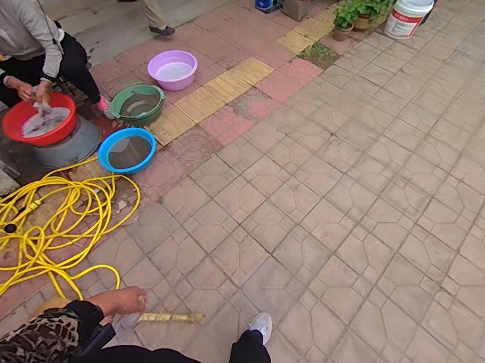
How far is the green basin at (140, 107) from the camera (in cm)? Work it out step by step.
Endpoints: (109, 104), (163, 104)
Actual size ≈ 38.4 cm
Apparent size = 163 − 109 = 54 px
Focal length ≈ 240 px
Distance = focal length × actual size / apparent size = 240 × 38.4 / 54 = 170.7 cm
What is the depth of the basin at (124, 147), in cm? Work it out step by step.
Endpoints: (98, 150), (155, 150)
Actual size ≈ 36.3 cm
Apparent size = 155 − 98 = 57 px
Distance = focal length × actual size / apparent size = 240 × 36.3 / 57 = 152.8 cm
